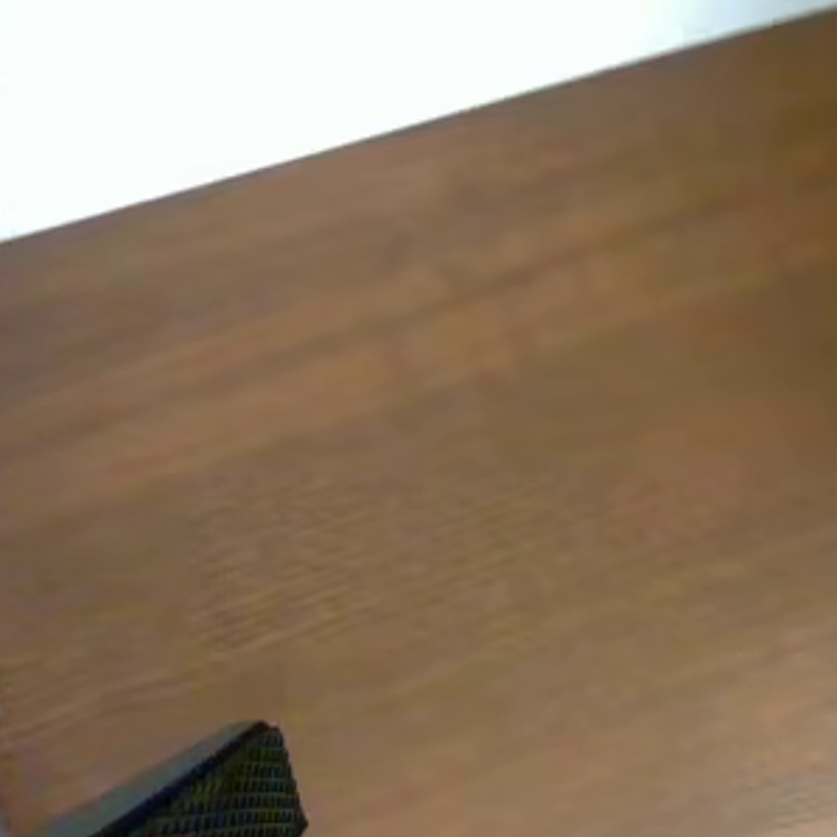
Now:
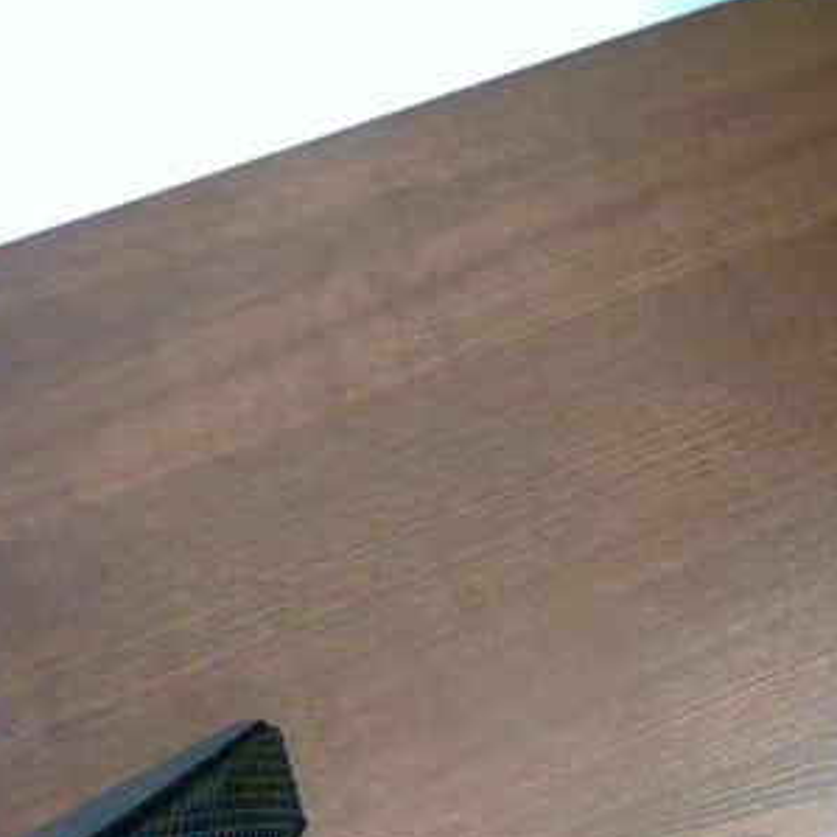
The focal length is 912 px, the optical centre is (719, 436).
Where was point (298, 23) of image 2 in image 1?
[395, 17]
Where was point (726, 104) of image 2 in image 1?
[800, 118]
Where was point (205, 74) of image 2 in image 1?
[300, 61]
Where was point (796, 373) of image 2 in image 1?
out of view
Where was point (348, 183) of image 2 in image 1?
[425, 176]
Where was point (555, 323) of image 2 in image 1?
[623, 325]
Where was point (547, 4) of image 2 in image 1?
[634, 10]
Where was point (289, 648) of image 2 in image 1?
[347, 632]
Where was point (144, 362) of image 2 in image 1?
[217, 341]
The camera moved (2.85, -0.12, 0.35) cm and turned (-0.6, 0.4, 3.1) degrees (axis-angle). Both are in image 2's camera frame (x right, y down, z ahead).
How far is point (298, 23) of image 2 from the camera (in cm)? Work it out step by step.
Match in image 1: (395, 17)
Lens distortion: small
Without the rotation = (395, 17) rotated by (0.6, -0.4, -3.1) degrees = (364, 23)
Disparity in x = 364 − 298 = 66 px
Pixels from centre = 364 − 719 = -355 px
Depth = (focal length × move right − pixels from centre × move ahead) ÷ disparity = (912 × 2.85 − (-355) × 0.35) ÷ 66 = (2599.2 − (-124.25)) ÷ 66 = 2723.45 ÷ 66 = 41.3 cm
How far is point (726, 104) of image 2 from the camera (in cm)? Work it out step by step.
Match in image 1: (800, 118)
Lens distortion: small
Without the rotation = (800, 118) rotated by (0.6, -0.4, -3.1) degrees = (776, 104)
Disparity in x = 776 − 726 = 50 px
Pixels from centre = 776 − 719 = 57 px
Depth = (focal length × move right − pixels from centre × move ahead) ÷ disparity = (912 × 2.85 − 57 × 0.35) ÷ 50 = (2599.2 − 19.95) ÷ 50 = 2579.25 ÷ 50 = 51.6 cm
